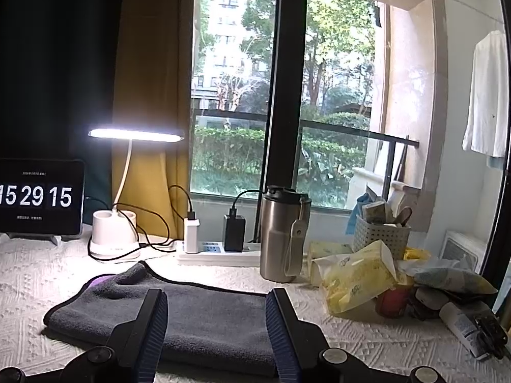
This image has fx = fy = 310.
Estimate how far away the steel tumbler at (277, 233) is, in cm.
57.2
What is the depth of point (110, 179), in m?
0.691
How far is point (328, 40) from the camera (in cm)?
211.4
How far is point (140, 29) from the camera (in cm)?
54.5
